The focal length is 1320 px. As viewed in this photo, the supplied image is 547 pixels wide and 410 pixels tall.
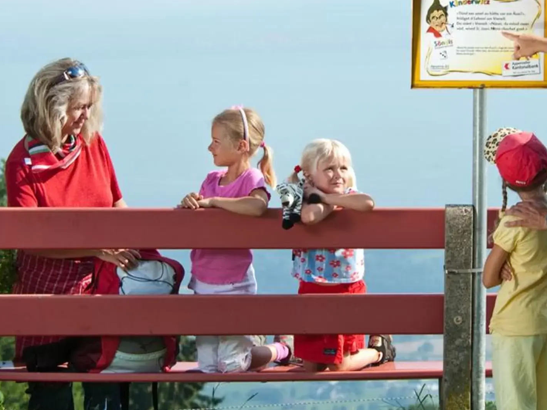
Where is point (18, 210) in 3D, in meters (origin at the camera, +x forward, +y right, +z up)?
(6.22, -1.20, -0.02)

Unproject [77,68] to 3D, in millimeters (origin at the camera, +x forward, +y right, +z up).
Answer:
(6568, -977, 680)

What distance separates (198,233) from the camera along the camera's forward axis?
20.4 feet

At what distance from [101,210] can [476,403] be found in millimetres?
2033

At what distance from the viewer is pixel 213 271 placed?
6.45 m

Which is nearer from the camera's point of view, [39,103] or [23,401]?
[39,103]

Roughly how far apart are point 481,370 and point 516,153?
1273mm

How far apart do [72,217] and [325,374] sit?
55.5 inches

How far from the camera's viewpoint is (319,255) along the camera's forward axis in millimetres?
6572

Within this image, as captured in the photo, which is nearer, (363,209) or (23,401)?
(363,209)

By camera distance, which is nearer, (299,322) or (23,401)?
(299,322)

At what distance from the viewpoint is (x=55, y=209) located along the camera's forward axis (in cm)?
624

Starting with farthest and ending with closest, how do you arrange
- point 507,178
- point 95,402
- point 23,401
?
point 23,401 → point 95,402 → point 507,178

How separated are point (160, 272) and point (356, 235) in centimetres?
98

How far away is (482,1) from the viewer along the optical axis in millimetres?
6488

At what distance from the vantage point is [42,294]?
253 inches

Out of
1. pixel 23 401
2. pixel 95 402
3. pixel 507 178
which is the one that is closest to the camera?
pixel 507 178

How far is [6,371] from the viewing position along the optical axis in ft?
21.2

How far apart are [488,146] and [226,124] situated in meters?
1.26

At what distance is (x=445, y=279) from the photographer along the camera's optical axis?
6.39 m

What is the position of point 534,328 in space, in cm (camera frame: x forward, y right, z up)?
(570, 112, -53)

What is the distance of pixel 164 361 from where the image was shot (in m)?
6.53

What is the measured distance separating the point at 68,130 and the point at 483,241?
212cm
